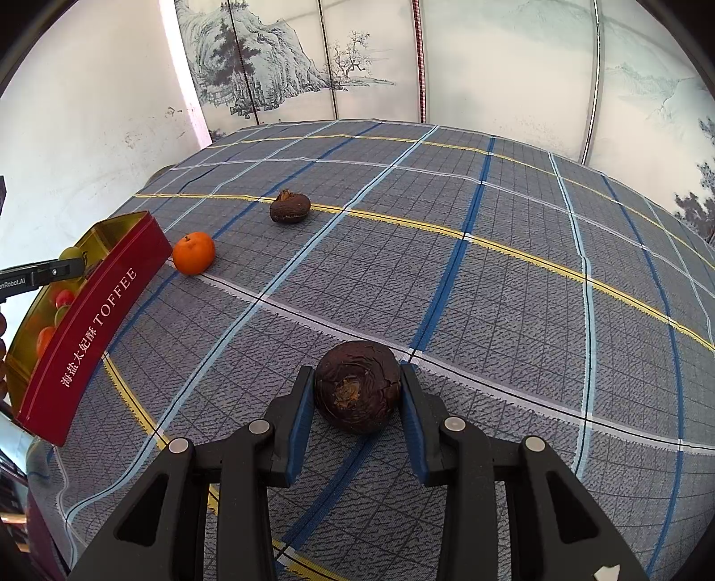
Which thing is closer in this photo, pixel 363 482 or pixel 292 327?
pixel 363 482

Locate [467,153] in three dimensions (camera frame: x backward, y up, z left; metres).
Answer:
(-0.308, 0.203, -0.149)

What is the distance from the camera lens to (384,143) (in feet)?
1.14

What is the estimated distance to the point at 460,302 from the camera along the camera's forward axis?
154 millimetres

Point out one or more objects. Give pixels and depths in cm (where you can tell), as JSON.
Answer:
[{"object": "loose orange", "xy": [193, 253], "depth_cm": 18.4}, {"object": "dark brown fruit", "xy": [356, 387], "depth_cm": 9.9}, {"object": "tin", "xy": [90, 331]}, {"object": "plaid tablecloth", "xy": [492, 277], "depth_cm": 16.4}]

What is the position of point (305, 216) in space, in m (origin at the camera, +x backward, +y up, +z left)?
(-0.229, 0.077, 0.044)

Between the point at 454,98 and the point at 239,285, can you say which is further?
the point at 454,98

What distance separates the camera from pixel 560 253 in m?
0.17

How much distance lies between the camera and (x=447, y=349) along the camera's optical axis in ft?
0.45

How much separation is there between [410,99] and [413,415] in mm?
898

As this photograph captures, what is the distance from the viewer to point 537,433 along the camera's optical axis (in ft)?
0.32

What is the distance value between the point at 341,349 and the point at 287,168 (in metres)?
0.29

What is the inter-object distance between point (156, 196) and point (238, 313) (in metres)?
0.40

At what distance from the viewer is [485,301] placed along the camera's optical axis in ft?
0.50

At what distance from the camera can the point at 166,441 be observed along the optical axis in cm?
11.3

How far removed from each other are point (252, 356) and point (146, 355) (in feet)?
0.30

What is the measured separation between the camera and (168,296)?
0.614 feet

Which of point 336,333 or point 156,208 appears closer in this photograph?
point 336,333
